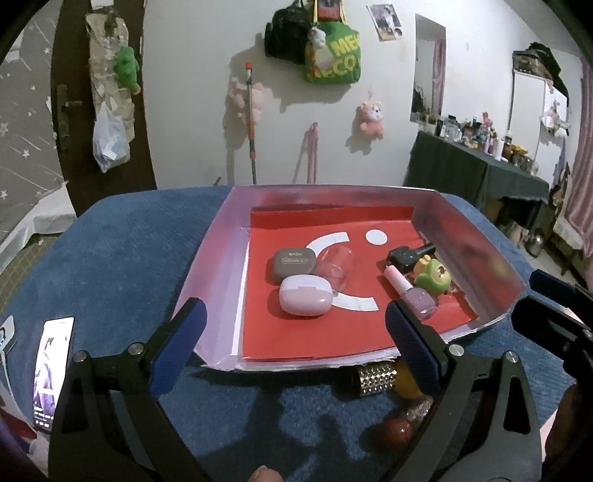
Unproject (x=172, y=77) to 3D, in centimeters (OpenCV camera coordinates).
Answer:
(-72.8, -94.9, 97.3)

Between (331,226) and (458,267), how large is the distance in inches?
7.98

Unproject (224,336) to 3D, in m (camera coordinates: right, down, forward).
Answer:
(-0.064, 0.092, 0.191)

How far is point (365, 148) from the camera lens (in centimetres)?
142.0

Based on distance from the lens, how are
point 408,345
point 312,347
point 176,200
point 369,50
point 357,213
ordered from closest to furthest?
point 408,345 → point 312,347 → point 357,213 → point 176,200 → point 369,50

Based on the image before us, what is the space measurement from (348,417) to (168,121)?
5.104 feet

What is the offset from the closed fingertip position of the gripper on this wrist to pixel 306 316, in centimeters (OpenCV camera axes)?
(1.2, 4.3, 8.2)

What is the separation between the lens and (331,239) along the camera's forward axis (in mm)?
317

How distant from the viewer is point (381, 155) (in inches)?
57.50

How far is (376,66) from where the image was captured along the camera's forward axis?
108.5cm

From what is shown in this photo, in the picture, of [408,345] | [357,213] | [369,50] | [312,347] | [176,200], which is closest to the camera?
[408,345]

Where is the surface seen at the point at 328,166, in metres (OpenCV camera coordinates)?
(0.226, -0.469, 1.469)

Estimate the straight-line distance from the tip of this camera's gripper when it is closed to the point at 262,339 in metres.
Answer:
0.09

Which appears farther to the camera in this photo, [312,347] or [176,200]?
[176,200]

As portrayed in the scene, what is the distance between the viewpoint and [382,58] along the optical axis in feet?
3.44

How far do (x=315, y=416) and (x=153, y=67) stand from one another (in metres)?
1.64

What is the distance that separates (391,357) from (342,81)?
4.440 ft

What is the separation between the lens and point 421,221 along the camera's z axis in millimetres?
346

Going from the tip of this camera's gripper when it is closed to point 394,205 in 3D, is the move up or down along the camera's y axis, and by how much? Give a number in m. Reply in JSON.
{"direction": "up", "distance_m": 0.084}

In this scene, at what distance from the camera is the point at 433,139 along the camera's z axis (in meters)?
1.22

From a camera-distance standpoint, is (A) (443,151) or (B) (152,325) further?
(A) (443,151)

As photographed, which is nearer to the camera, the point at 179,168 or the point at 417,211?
the point at 417,211

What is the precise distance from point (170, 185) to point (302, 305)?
1529 mm

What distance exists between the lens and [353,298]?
0.23 m

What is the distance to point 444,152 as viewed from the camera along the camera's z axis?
1.14 meters

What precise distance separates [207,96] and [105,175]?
73.6 centimetres

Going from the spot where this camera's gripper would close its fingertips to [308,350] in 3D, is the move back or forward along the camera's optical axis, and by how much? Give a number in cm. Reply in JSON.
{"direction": "forward", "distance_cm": 5.1}
